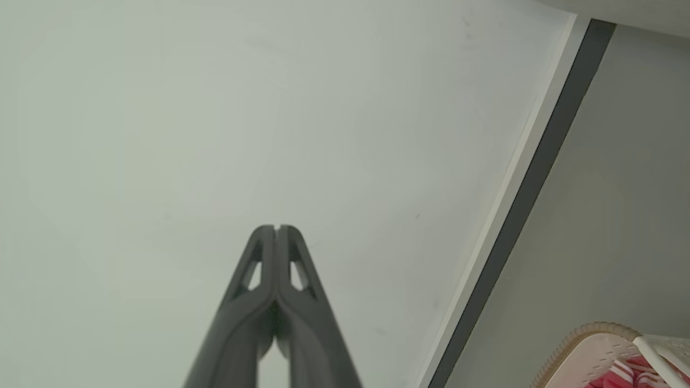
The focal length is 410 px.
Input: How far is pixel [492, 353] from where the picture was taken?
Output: 0.78m or so.
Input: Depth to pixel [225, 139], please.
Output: Roughly 0.55m.
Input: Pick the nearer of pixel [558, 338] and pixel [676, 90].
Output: The nearer one is pixel [676, 90].
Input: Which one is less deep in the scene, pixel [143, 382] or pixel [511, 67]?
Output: That would be pixel [511, 67].
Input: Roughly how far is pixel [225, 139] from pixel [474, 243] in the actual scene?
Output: Around 0.46m.
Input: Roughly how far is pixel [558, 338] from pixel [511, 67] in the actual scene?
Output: Roughly 0.40m.
